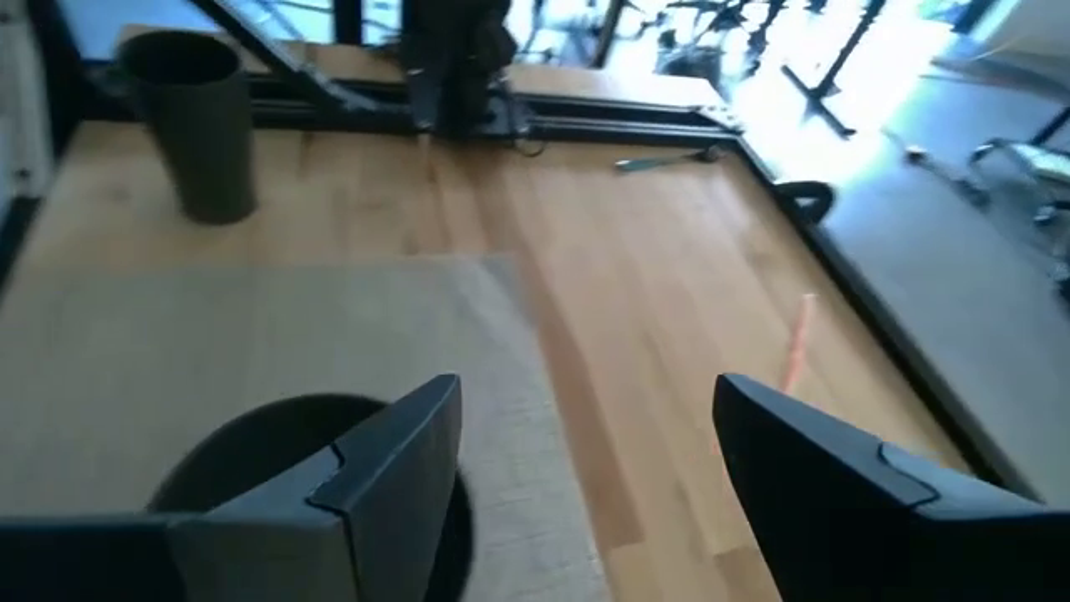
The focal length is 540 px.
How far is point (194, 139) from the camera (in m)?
0.39
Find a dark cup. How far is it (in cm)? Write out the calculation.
Pixel: (191, 124)
Edges: (155, 140), (249, 106)
Span in the image = sqrt((249 - 155)^2 + (140 - 106)^2) = 100 px
True span: about 6.9 cm
Distance = focal length * true span / span in the image = 540 * 6.9 / 100 = 37.3 cm
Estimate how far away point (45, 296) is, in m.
0.38
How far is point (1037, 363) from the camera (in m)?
2.09
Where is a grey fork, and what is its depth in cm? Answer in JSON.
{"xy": [671, 159], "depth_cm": 69.4}
